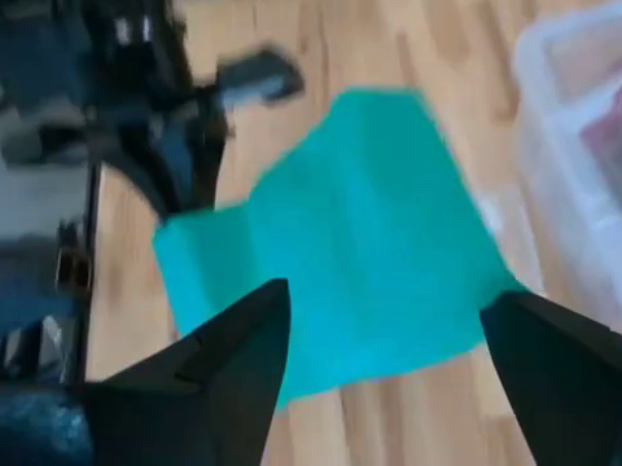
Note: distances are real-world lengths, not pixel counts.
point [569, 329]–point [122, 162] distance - 250 millimeters
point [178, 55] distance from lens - 239 millimeters
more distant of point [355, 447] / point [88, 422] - point [355, 447]
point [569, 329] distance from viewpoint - 71 millimeters
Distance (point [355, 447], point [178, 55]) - 349 millimeters
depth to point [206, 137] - 260 millimeters
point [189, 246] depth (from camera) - 238 millimeters
